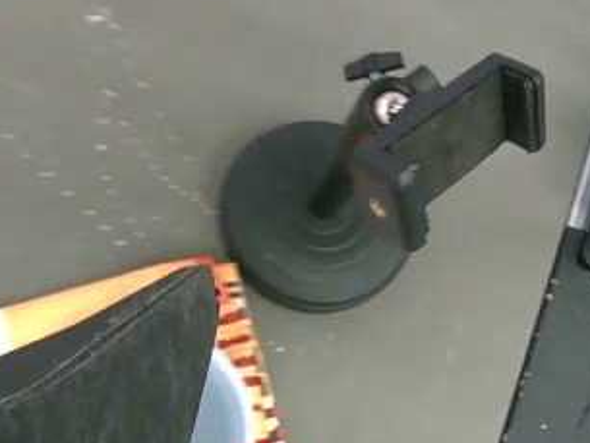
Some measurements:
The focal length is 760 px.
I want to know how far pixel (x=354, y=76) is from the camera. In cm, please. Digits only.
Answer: 29.1
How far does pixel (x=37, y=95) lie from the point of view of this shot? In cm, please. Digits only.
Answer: 44.3
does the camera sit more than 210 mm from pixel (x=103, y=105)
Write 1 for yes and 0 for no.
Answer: 1
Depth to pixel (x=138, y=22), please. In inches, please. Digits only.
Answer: 18.2
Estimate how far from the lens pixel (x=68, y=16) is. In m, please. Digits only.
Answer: 0.459
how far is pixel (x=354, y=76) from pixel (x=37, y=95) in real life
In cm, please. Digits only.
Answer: 22.3
